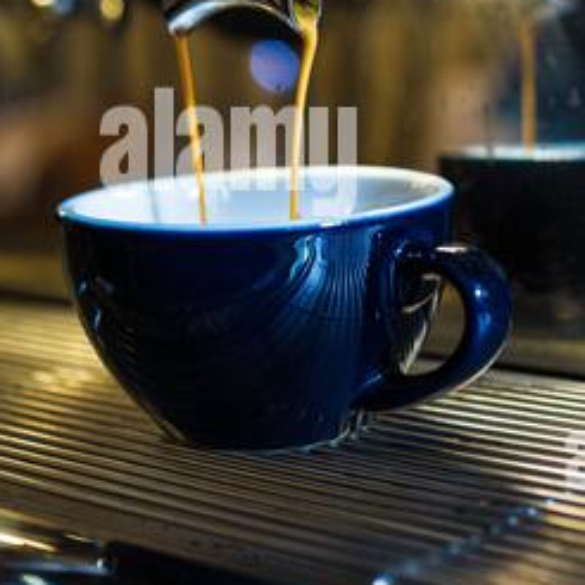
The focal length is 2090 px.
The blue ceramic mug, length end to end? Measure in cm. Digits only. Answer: 9.4
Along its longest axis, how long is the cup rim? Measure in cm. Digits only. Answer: 9.1
